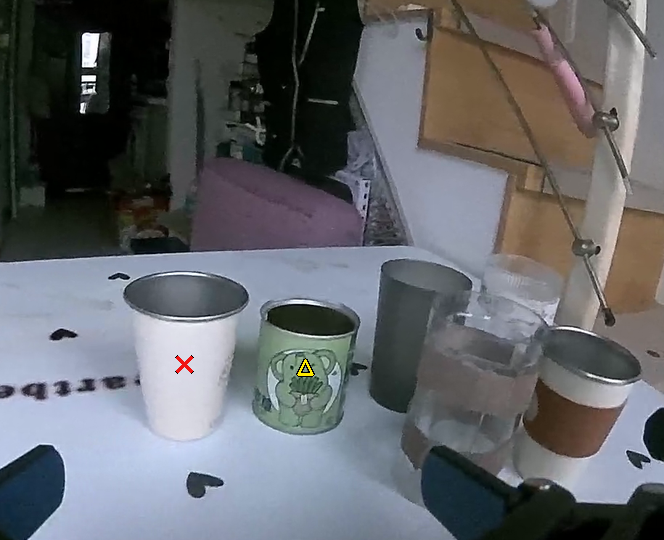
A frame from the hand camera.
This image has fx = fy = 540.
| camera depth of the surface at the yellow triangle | 35.8 cm |
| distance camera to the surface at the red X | 31.8 cm |
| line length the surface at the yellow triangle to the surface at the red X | 8.3 cm |
